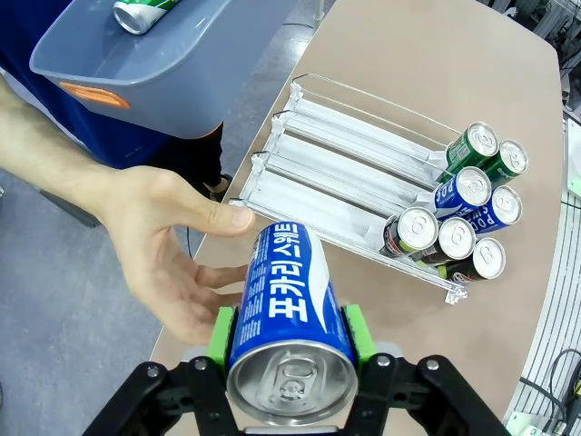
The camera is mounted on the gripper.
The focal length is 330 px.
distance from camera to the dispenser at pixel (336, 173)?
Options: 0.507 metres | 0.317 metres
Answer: 0.507 metres
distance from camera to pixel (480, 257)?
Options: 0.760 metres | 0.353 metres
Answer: 0.353 metres
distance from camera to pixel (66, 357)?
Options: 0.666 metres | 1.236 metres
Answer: 1.236 metres
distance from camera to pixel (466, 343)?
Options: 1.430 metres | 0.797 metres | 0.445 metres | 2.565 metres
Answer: 0.445 metres
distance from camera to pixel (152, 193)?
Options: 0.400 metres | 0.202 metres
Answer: 0.202 metres
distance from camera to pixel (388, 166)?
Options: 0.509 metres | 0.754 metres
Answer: 0.509 metres
